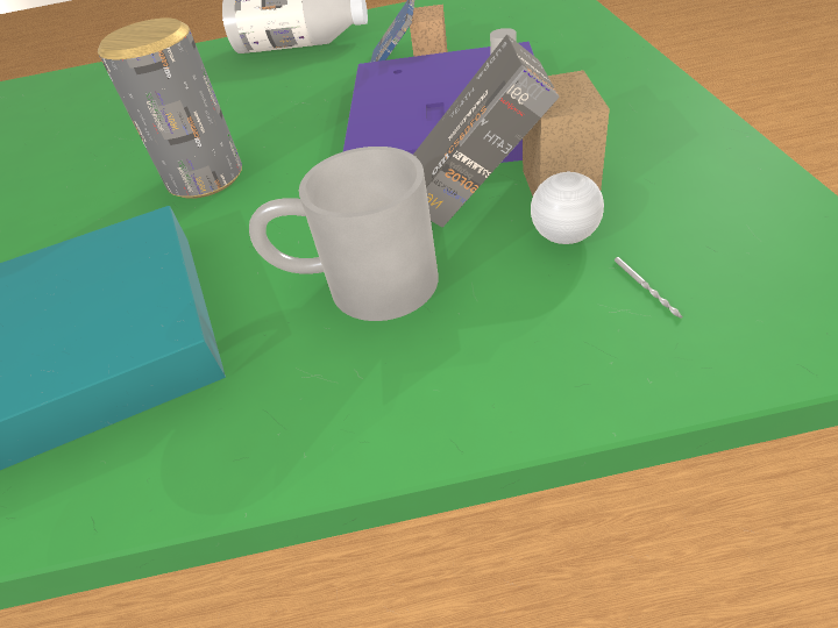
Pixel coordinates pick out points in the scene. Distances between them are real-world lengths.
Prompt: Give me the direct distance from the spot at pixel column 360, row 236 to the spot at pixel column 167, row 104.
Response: Approx. 22 centimetres

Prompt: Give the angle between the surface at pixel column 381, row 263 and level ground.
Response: Approx. 90 deg

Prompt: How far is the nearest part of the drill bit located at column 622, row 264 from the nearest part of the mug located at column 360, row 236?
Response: Approx. 11 centimetres

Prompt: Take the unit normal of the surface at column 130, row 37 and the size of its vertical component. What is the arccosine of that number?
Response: Approx. 0 deg

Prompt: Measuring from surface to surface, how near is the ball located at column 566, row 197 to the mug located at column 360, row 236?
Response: Approx. 7 centimetres

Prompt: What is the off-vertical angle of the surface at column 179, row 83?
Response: Approx. 0 deg

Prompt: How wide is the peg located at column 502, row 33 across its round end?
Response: Approx. 2 centimetres

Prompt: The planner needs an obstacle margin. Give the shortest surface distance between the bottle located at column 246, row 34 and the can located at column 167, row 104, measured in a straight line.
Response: Approx. 22 centimetres

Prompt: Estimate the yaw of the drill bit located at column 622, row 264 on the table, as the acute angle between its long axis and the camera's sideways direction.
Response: Approx. 67 deg

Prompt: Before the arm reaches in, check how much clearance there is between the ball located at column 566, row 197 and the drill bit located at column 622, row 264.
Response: Approx. 2 centimetres

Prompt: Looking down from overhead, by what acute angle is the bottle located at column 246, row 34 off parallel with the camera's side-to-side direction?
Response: Approx. 3 deg

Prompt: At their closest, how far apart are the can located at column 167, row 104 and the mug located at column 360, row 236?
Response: Approx. 14 centimetres

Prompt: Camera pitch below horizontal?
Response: Approx. 45 deg

